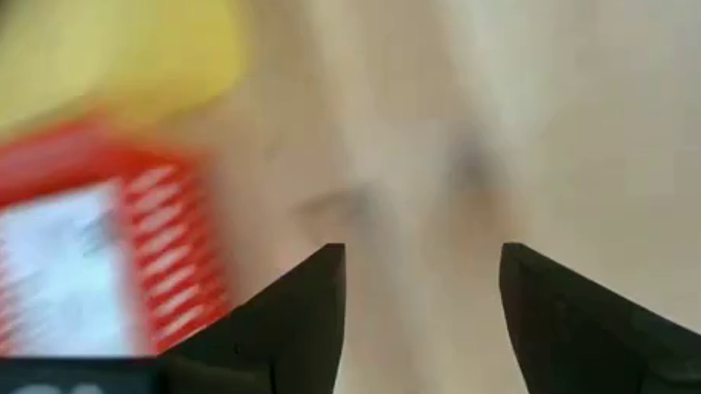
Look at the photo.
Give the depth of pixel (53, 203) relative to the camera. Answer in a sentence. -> Pixel (53, 203) sits 23.0 cm from the camera.
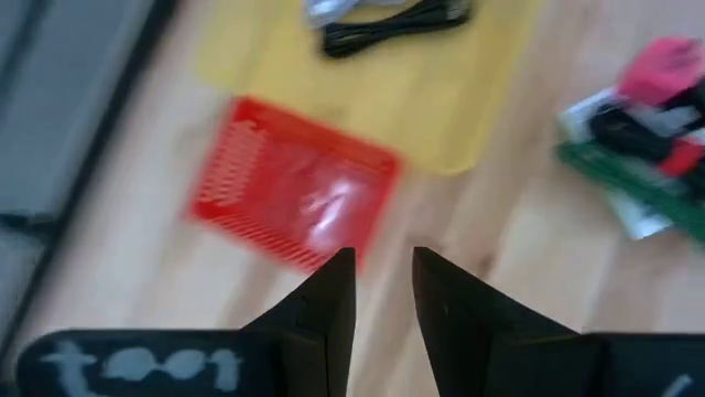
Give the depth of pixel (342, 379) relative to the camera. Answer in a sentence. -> Pixel (342, 379) sits 7.6 cm from the camera.
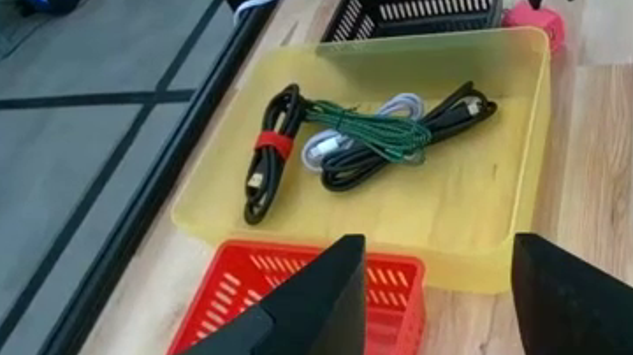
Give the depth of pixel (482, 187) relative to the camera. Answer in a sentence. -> Pixel (482, 187) sits 40.2 cm from the camera.
